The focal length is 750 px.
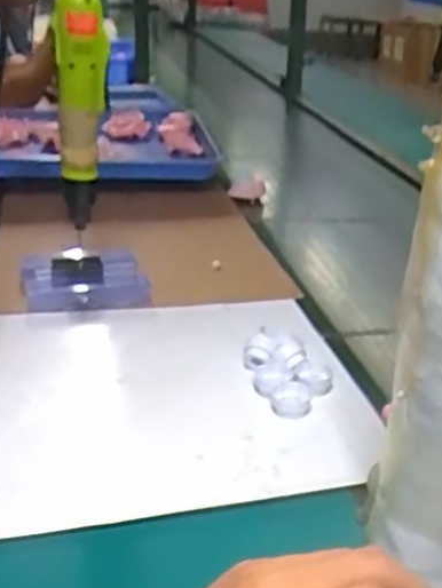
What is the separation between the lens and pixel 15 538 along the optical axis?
522 millimetres

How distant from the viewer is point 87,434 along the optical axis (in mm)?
663

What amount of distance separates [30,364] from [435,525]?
18.38 inches

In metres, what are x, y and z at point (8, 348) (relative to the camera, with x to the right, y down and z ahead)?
(-0.215, 0.057, 0.789)

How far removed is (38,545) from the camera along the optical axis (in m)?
0.53

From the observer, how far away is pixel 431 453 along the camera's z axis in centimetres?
42.3

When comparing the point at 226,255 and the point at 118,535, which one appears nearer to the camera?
the point at 118,535

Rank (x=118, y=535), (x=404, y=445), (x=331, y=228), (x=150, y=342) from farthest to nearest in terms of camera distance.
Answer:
(x=331, y=228), (x=150, y=342), (x=118, y=535), (x=404, y=445)

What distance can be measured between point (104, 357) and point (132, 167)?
0.51 metres

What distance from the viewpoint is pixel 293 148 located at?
75.73 inches

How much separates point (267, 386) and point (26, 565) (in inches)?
10.47

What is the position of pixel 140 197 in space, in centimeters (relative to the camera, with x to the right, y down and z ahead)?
(-12.5, -15.0, 122.6)

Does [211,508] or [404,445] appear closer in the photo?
[404,445]

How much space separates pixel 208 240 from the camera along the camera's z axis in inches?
43.22

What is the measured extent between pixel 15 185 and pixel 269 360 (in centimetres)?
61.9

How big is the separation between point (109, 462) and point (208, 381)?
0.15 meters

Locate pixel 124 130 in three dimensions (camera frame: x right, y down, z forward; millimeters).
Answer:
(-163, -276, 1346)

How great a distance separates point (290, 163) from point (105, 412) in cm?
136.2

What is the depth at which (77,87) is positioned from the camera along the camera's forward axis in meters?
0.66

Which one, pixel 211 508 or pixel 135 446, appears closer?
pixel 211 508

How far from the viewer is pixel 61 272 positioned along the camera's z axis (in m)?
0.89

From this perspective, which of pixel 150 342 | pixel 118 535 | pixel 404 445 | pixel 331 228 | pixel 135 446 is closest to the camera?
pixel 404 445

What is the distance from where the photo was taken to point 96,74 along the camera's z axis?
0.68 meters
